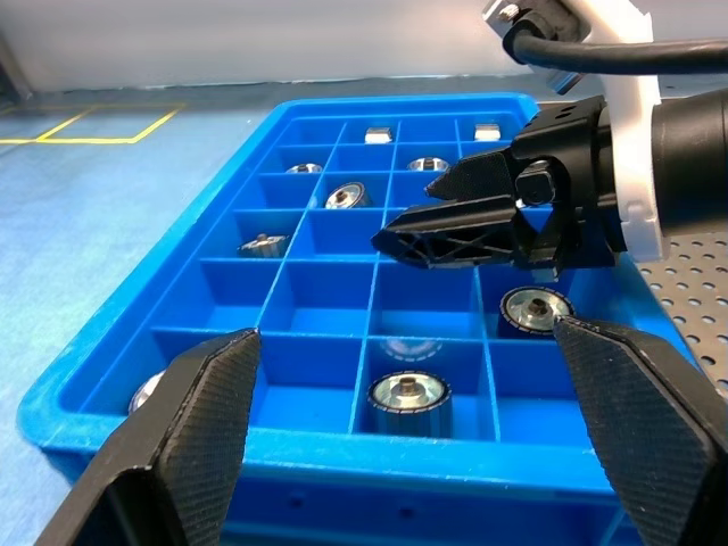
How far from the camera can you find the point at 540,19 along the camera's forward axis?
136 mm

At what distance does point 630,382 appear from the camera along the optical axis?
0.249ft

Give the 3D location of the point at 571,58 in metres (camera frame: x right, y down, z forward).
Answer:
(0.055, -0.058, 0.119)

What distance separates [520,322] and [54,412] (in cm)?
18.8

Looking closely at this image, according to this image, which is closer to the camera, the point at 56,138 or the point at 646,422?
the point at 646,422

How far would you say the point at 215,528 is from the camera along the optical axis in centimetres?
7.5

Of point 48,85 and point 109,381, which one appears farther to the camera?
point 48,85

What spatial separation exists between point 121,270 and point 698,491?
355 millimetres

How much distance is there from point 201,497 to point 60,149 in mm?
612

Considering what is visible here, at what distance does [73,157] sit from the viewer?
1.700ft

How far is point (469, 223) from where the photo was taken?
0.582ft

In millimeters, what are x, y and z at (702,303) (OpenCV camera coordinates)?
(190, 15, 253)

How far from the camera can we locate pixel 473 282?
0.232 meters

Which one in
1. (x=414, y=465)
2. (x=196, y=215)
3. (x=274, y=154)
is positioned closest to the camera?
(x=414, y=465)

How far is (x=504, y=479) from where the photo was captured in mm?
123

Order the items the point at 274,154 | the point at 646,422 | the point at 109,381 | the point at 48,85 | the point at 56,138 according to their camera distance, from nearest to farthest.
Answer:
the point at 646,422 → the point at 109,381 → the point at 274,154 → the point at 56,138 → the point at 48,85

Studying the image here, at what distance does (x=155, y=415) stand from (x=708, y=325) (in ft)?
0.893

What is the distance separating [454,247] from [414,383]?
6.0 centimetres

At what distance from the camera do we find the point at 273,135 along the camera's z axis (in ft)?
1.213

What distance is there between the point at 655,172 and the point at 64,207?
1.536 ft

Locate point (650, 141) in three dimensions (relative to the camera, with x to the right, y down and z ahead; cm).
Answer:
(8.8, -4.2, 13.9)

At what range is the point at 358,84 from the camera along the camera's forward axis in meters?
0.646
